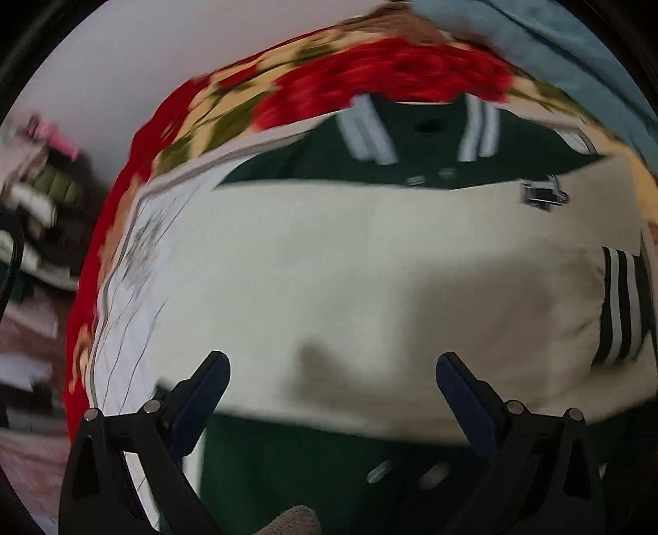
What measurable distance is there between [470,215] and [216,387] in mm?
195

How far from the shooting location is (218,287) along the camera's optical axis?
232mm

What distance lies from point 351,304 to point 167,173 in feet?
1.450

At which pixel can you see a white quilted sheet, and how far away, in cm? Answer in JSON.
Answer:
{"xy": [136, 296], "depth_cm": 28.2}

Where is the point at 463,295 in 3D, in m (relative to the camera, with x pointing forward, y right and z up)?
(0.149, 0.089, -0.012)

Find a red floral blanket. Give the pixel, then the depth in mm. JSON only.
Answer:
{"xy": [370, 78], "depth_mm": 296}

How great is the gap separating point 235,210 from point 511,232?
27.3 cm

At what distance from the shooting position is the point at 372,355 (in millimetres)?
157

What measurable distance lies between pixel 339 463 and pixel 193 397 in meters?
0.109

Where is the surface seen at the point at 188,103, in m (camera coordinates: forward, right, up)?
(0.524, -0.413, 0.511)

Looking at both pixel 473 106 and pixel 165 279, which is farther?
pixel 165 279

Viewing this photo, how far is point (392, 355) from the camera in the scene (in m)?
0.152

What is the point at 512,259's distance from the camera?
0.463ft

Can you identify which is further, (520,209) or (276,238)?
(276,238)

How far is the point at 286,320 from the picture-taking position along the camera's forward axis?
19.3cm

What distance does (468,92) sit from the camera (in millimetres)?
236

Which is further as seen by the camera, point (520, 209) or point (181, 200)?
point (181, 200)

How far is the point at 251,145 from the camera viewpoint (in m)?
0.302

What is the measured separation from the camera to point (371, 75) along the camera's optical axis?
29.9 cm
